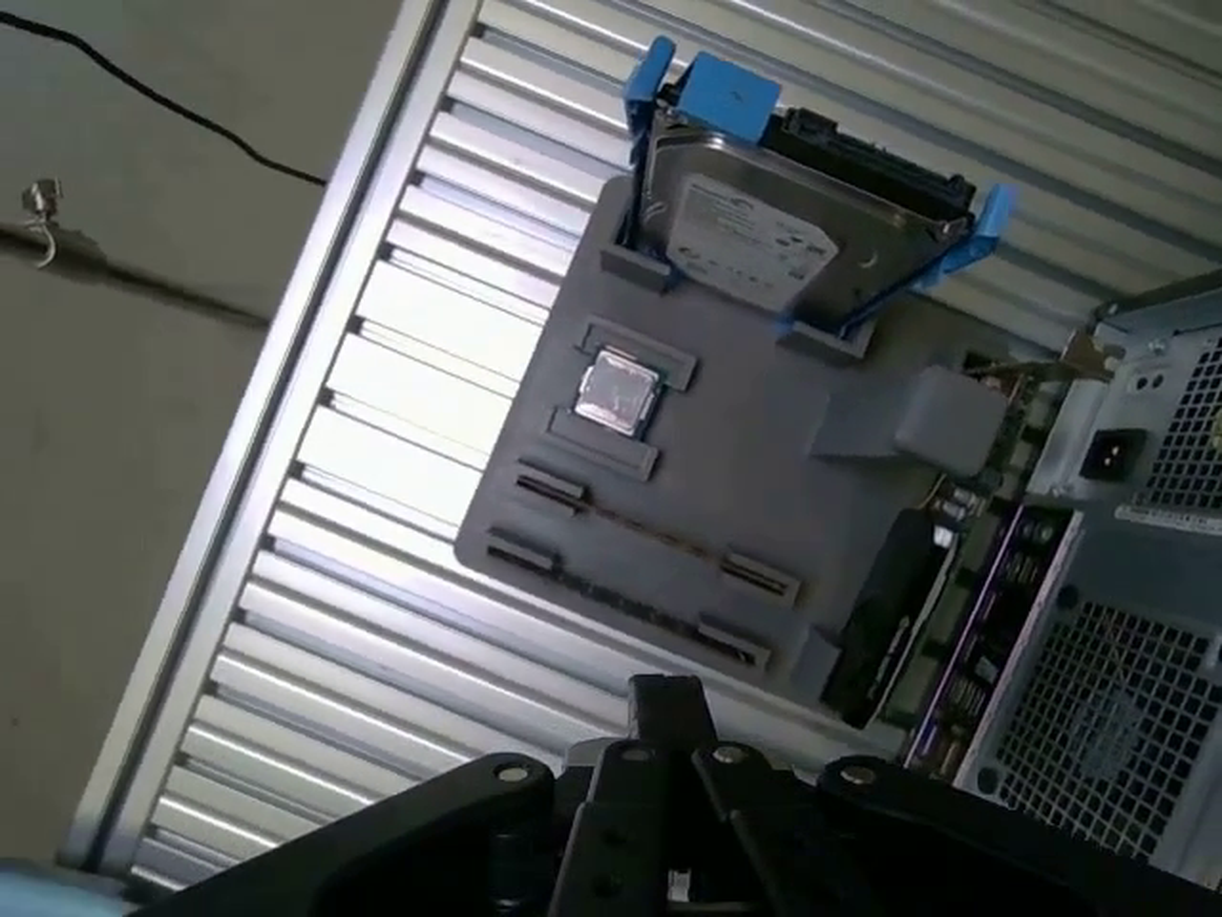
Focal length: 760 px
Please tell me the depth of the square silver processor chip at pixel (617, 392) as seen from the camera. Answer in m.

It's roughly 0.358 m from the lens.

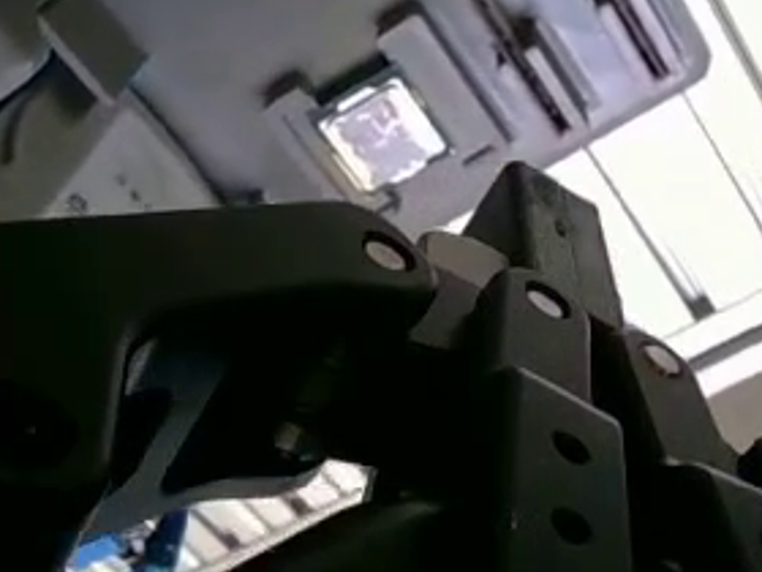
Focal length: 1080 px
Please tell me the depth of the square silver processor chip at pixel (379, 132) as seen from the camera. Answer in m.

It's roughly 0.362 m from the lens.

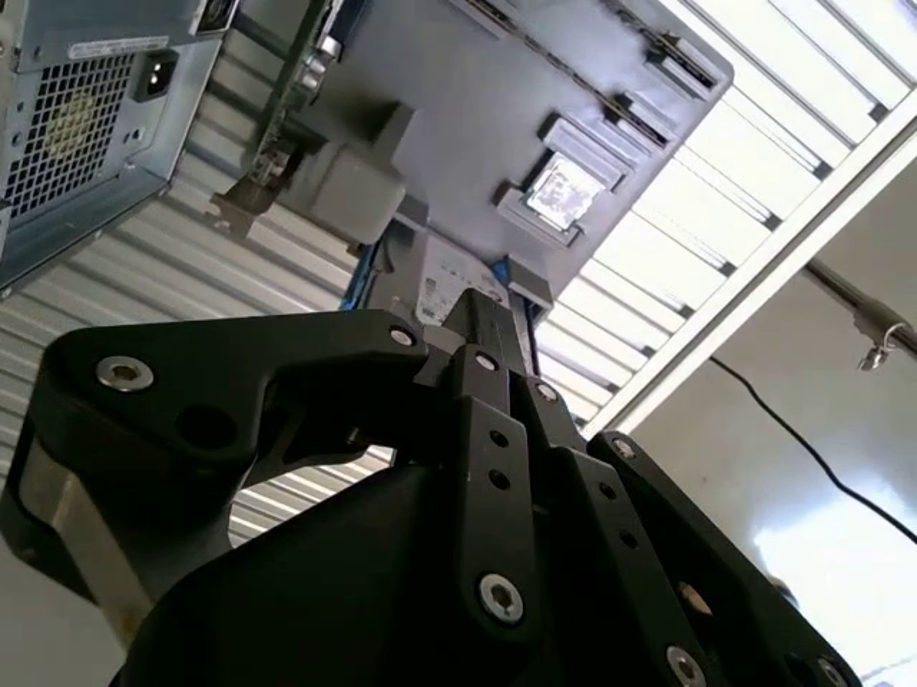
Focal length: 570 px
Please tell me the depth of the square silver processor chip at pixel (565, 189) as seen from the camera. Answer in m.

It's roughly 0.335 m from the lens.

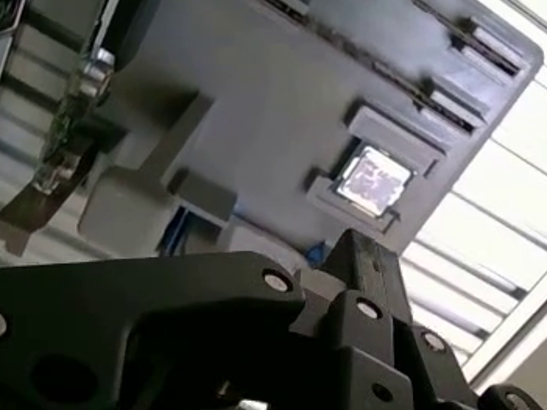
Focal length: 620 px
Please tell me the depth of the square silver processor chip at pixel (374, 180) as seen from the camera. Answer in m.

It's roughly 0.352 m from the lens.

